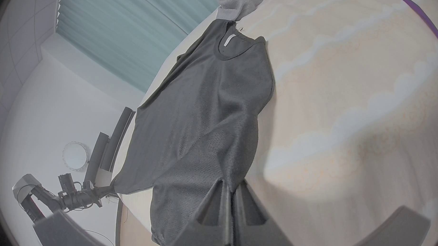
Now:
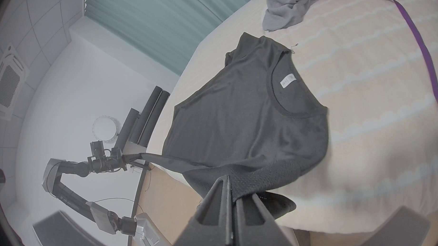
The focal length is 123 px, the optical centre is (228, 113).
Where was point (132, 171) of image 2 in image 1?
[108, 201]
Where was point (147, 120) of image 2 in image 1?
[118, 144]
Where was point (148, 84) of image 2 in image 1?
[116, 104]
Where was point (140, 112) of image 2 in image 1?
[109, 136]
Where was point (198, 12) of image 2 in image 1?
[163, 27]
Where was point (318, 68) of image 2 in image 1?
[274, 44]
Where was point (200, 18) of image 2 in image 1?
[166, 33]
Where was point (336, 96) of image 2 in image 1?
[307, 70]
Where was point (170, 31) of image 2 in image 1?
[136, 47]
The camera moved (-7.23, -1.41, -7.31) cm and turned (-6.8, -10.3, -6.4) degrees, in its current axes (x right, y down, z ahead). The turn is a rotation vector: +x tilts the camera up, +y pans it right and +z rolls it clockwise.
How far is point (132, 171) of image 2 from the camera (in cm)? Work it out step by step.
Same point in image 1: (108, 201)
Lens distortion: too large to triangulate
Estimated depth ~ 184.9 cm
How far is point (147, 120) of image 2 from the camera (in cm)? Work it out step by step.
Same point in image 1: (118, 144)
Lens distortion: too large to triangulate
Estimated depth ~ 203.7 cm
